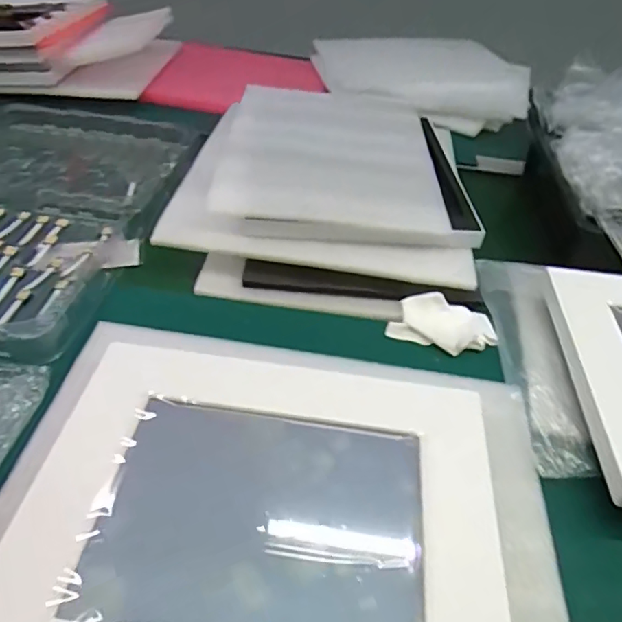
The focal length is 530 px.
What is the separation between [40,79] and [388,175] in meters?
0.565

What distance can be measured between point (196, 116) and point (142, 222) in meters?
0.292

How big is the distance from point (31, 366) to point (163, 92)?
1.856 feet

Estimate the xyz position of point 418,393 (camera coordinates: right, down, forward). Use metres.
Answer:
(0.084, 0.065, 0.417)

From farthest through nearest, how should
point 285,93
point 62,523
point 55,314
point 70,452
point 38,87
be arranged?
1. point 38,87
2. point 285,93
3. point 55,314
4. point 70,452
5. point 62,523

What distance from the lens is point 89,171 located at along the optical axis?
71.3cm

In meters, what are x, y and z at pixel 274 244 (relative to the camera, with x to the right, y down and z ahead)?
(-0.037, -0.067, 0.541)

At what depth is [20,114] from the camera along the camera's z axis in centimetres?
76.3

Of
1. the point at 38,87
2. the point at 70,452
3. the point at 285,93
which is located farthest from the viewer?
the point at 38,87

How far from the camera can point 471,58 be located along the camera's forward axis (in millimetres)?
940

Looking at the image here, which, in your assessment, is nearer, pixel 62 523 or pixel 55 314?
pixel 62 523

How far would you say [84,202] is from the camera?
62.3cm

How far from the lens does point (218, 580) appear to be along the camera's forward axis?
12.32 inches

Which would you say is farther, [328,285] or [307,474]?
[328,285]

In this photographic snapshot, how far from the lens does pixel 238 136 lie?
62.8cm

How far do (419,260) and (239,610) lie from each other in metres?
0.357

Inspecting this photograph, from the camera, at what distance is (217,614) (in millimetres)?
298

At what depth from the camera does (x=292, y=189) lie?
55.2 cm

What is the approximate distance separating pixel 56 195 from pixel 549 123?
0.632 meters

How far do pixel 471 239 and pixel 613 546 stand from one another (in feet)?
0.992

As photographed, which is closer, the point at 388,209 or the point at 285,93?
the point at 388,209

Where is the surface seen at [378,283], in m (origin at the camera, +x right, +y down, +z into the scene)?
(0.068, -0.028, 0.537)

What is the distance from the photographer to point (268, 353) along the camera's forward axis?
1.480 ft
